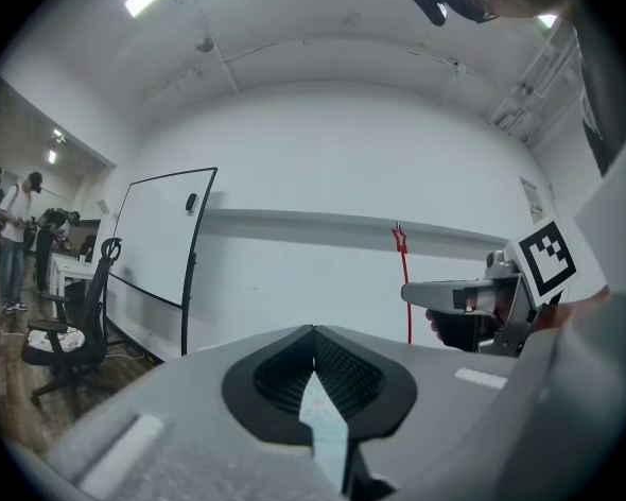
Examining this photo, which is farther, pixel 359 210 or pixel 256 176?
pixel 256 176

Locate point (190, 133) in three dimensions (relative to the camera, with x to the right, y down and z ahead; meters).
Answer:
(-1.402, -1.333, 1.307)

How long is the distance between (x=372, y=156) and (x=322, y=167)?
1.254ft

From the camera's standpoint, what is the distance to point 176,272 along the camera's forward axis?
80.6 cm

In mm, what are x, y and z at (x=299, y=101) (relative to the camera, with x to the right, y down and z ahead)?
(-130, -1460, 1222)

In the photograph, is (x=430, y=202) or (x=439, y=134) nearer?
(x=430, y=202)

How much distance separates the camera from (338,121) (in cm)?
111.3

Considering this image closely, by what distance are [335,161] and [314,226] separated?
1.580ft

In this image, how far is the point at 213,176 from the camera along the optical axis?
36.31 inches

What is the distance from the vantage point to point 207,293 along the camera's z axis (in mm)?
1080

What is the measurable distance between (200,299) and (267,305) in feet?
1.892

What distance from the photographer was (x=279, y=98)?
1.265 metres

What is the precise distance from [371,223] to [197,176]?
1.255 metres

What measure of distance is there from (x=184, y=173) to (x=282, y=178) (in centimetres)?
78.8

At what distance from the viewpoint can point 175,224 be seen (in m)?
0.871

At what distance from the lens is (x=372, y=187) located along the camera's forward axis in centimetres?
96.2

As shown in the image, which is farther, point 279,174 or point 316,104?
point 316,104

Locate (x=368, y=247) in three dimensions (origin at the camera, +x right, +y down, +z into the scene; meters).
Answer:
(0.377, -0.017, 1.052)

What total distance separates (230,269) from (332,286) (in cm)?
74.0

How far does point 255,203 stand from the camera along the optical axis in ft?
3.317

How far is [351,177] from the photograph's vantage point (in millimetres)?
988
